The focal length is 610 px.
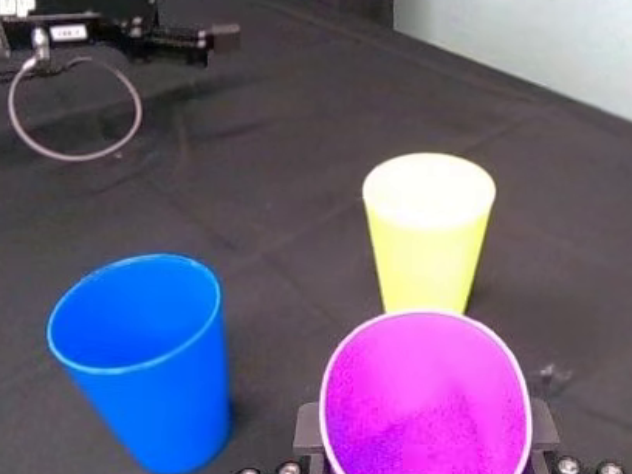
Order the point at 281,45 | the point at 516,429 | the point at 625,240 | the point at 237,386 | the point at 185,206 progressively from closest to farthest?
the point at 516,429 → the point at 237,386 → the point at 625,240 → the point at 185,206 → the point at 281,45

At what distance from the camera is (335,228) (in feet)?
1.345

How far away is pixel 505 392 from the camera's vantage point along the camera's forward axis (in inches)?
6.74

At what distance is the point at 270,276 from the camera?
0.376m

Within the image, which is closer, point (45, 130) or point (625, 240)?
point (625, 240)

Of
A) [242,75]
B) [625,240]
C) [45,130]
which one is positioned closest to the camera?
[625,240]

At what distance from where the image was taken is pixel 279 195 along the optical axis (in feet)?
1.464

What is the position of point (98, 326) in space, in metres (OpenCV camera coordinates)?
(-0.090, 0.037, 0.266)

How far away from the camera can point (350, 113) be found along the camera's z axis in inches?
21.29

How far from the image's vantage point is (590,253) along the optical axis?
0.367 metres

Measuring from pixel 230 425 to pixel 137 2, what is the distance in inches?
11.69

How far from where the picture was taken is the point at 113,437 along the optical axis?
295 millimetres

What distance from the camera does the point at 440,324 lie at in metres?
0.178

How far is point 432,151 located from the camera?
0.481m

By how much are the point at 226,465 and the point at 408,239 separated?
130 millimetres

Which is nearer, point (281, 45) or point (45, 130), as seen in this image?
point (45, 130)

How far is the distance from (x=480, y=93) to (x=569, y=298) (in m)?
0.278

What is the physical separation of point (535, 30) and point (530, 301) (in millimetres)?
644

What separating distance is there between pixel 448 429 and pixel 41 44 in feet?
1.173

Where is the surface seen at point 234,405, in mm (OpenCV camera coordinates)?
(-39, 82, 303)

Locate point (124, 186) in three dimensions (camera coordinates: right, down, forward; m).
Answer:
(-0.141, -0.038, 0.471)

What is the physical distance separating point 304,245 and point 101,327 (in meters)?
0.159

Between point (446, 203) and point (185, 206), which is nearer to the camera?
point (446, 203)
